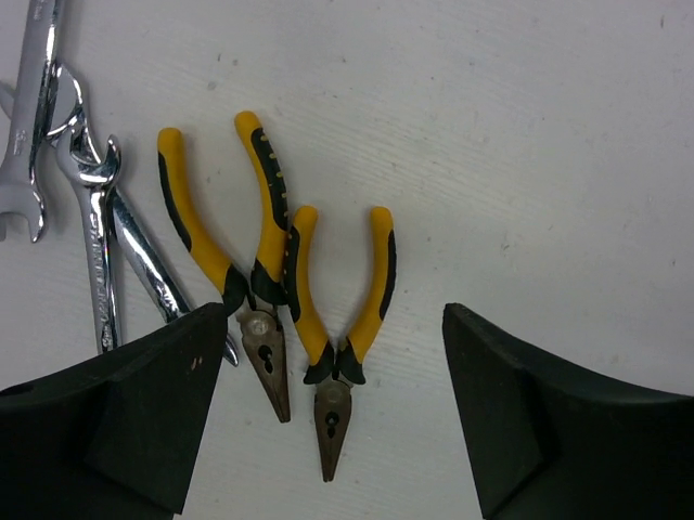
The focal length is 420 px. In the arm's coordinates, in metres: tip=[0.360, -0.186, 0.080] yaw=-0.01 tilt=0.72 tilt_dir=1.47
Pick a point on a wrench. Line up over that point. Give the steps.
Wrench: pixel (20, 195)
Where the gripper would land: (323, 268)
Gap right in the image ≈ -0.145 m
Gap up in the image ≈ 0.039 m
Image right, in the arm's axes = (cos(yaw), sin(yaw)) = (cos(-0.01), sin(-0.01)) = (1.000, -0.010)
Image up, in the arm's axes = (-sin(yaw), cos(yaw)) = (0.010, 1.000)
Move = gap right × image right + gap up × image up = -0.145 × (1.000, -0.010) + 0.039 × (0.010, 1.000) = (-0.145, 0.040) m
Goal = tip + move = (0.360, -0.186) + (-0.145, 0.040) = (0.215, -0.146) m
Length of the move = √((-0.145)² + 0.040²) = 0.150 m
Lined up before the move (within 0.02 m)? 0.150 ≥ 0.02, so no
